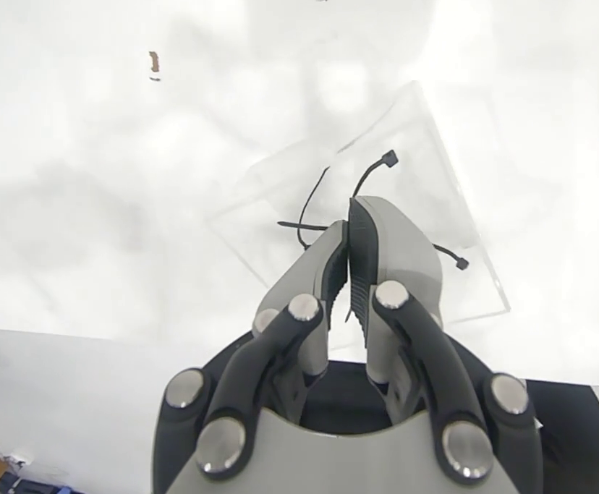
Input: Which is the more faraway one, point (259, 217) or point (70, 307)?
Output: point (70, 307)
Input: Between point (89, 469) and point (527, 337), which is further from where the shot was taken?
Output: point (89, 469)
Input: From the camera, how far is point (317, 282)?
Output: around 9.6cm
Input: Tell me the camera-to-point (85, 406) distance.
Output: around 247.3cm
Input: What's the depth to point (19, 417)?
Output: around 285.0cm
